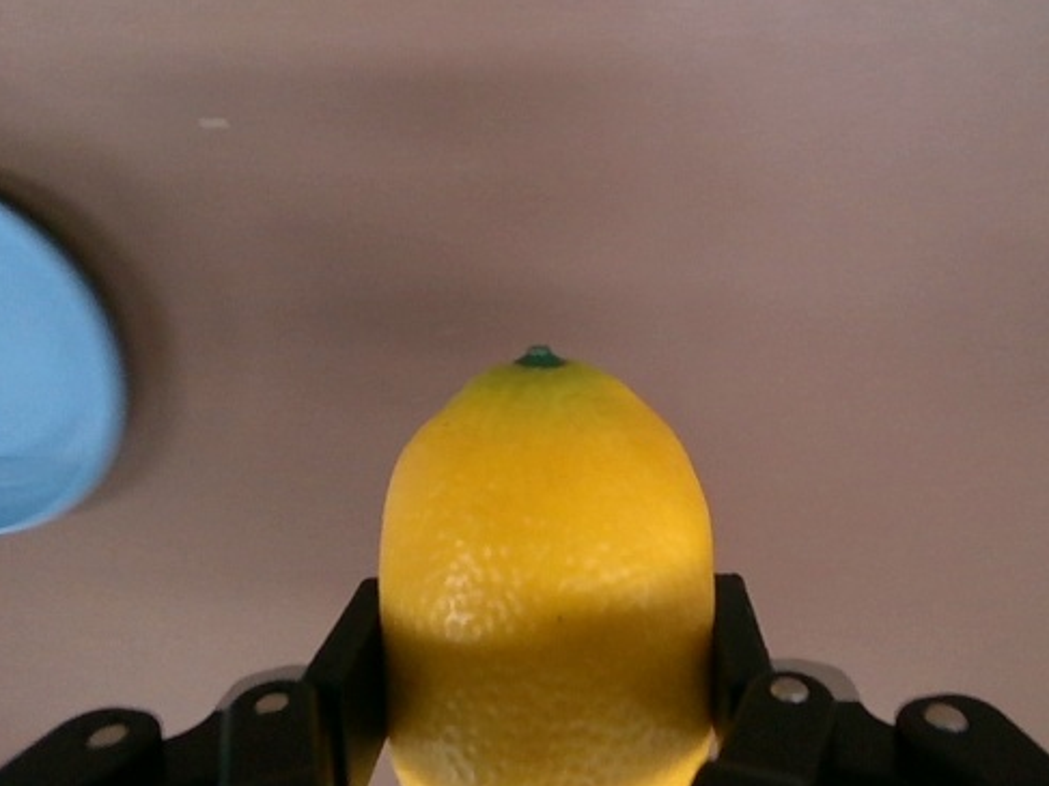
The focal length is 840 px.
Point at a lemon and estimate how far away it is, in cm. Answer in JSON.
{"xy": [546, 526], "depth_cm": 13.0}
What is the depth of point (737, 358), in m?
0.41
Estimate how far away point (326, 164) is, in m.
0.39
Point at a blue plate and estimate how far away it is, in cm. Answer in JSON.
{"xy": [20, 380], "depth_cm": 42.3}
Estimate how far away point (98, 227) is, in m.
0.41
